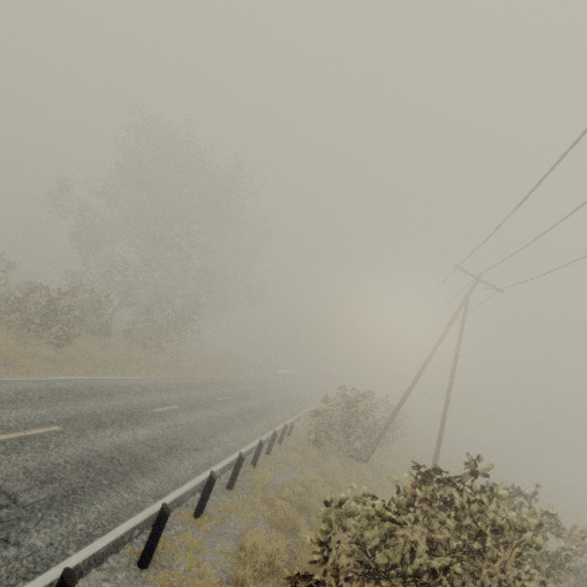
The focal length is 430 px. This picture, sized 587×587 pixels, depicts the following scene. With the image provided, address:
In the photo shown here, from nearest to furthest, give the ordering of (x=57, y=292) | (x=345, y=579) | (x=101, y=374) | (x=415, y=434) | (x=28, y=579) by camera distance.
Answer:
(x=28, y=579), (x=345, y=579), (x=101, y=374), (x=57, y=292), (x=415, y=434)

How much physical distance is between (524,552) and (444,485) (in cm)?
143

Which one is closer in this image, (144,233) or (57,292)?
(57,292)

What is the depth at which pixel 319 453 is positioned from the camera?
2022 centimetres

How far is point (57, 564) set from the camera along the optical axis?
259 inches

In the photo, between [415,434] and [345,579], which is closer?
[345,579]

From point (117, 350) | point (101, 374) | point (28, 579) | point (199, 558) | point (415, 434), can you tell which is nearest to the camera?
point (28, 579)

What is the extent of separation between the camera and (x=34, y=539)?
6.91m

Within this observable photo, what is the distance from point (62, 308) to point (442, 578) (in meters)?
21.8

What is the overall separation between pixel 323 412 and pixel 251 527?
1168cm

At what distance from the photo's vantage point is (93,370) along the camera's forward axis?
19.8 m

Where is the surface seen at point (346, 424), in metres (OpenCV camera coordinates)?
(2.91, 7.04, 22.88)

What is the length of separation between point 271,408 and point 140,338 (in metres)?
11.2

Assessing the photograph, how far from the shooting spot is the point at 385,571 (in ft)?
22.8

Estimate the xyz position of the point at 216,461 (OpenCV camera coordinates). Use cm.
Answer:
(-242, 535, 1388)

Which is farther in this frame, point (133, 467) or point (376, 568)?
point (133, 467)

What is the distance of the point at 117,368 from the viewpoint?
22.6m

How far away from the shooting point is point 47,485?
853 cm

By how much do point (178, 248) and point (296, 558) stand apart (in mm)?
25661

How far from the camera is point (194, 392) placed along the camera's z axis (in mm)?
23244

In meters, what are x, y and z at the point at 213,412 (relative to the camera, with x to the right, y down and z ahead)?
(-3.63, 5.53, 20.15)
